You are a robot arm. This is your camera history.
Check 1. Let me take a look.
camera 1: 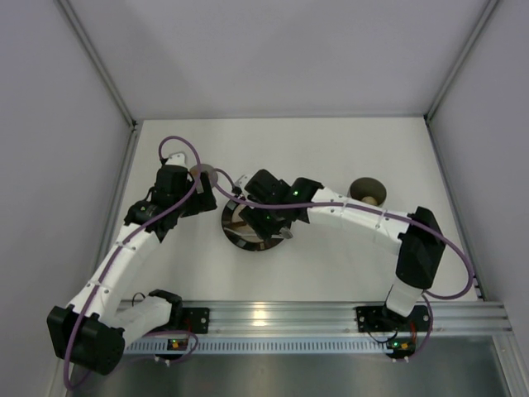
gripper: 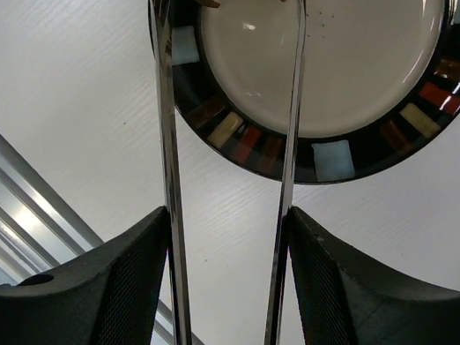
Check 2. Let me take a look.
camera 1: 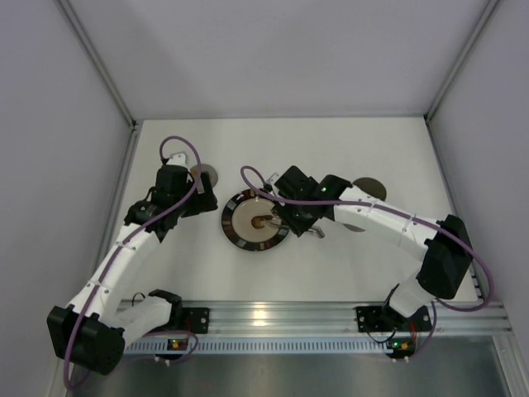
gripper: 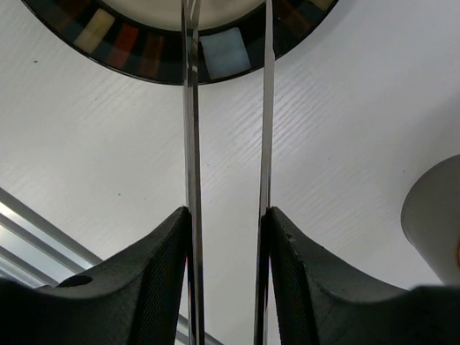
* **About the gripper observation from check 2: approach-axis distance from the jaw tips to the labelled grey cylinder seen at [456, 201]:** 6 cm
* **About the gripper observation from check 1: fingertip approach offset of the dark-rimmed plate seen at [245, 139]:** 9 cm
